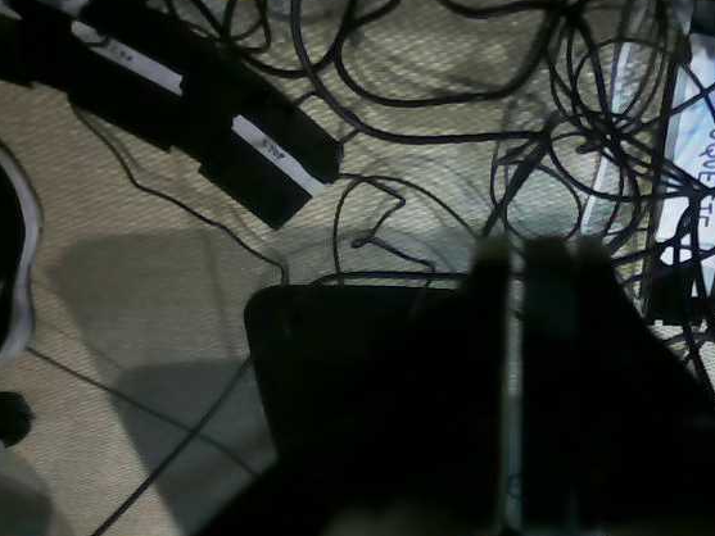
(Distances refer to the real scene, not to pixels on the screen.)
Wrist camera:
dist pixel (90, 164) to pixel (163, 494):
55.6 cm
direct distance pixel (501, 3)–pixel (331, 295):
38.8 cm
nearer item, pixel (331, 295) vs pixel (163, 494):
Pixel (331, 295)
